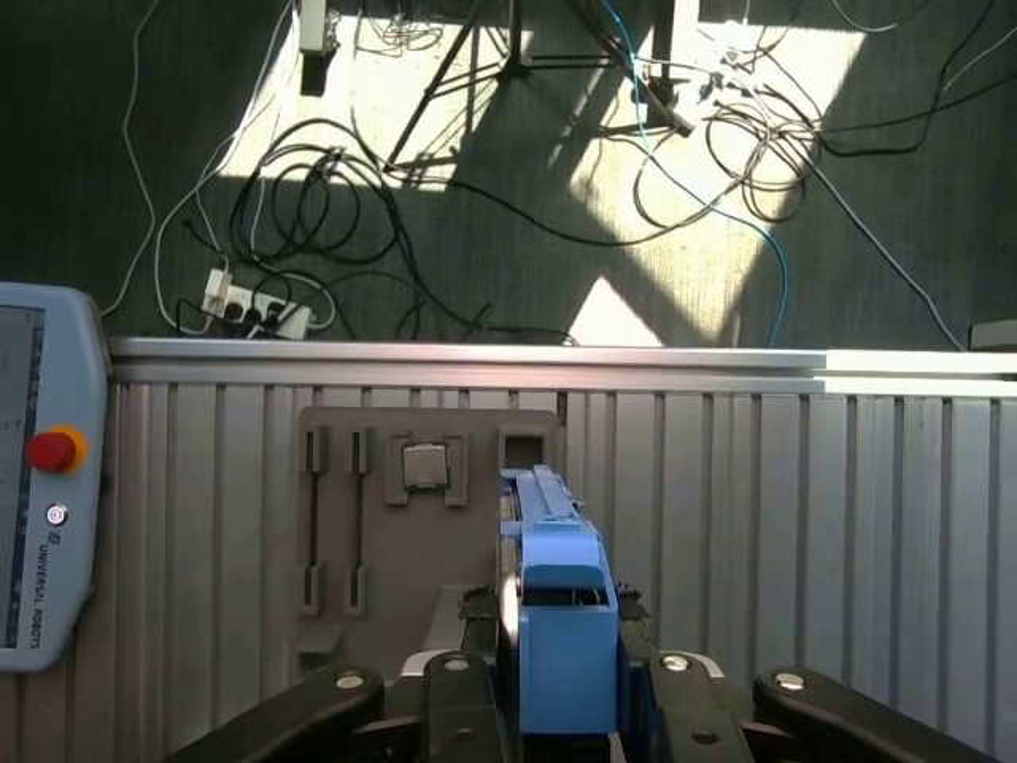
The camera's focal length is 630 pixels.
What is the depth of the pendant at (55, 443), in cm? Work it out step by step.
True size: about 28.7 cm
Opposite edges: (55, 286), (55, 662)
Apparent size = 662 - 286 = 376 px
Distance from the camera = focal length * true size / apparent size = 630 * 28.7 / 376 = 48.1 cm
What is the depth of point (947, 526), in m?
0.51
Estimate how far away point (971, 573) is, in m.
0.51
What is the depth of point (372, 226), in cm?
134.7
